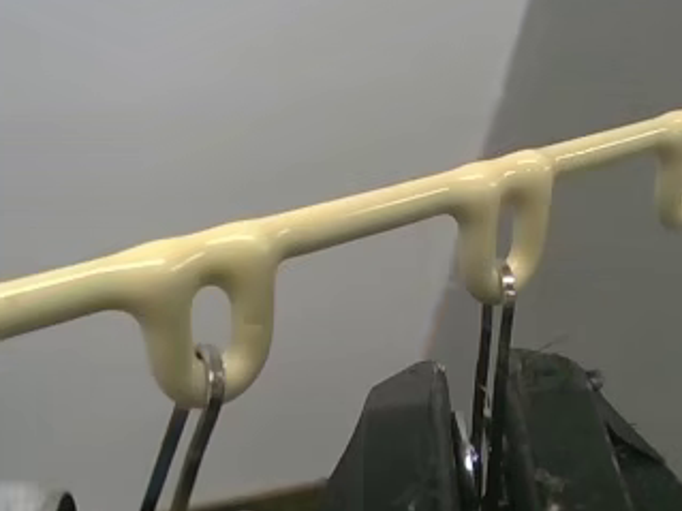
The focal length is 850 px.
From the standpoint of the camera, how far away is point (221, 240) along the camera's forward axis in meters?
0.09

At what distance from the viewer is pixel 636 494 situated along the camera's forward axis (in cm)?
7.3

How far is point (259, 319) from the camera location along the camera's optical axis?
0.09 meters

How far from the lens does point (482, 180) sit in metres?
0.10

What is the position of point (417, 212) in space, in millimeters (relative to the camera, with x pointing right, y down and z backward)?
(9, -5, -96)

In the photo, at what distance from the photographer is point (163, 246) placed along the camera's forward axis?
9.0 cm

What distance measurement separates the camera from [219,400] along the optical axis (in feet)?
0.32

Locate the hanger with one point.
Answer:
[266,246]

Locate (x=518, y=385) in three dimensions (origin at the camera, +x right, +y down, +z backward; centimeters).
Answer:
(1.9, 1.4, -8.8)

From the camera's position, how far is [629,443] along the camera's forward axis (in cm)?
8.1

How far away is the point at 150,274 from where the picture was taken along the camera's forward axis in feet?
0.29
